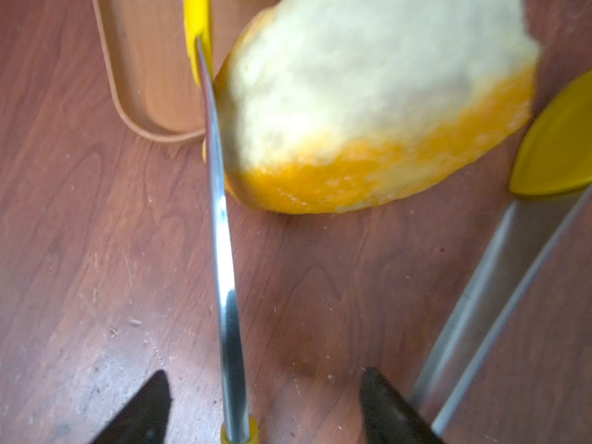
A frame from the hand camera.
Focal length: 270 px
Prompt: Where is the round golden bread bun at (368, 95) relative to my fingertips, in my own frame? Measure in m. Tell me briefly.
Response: You'd move 0.03 m to the right, 0.09 m up and 0.03 m forward.

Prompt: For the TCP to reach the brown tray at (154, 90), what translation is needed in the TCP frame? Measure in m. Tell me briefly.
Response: 0.07 m to the left, 0.09 m up and 0.11 m forward in the hand's frame.

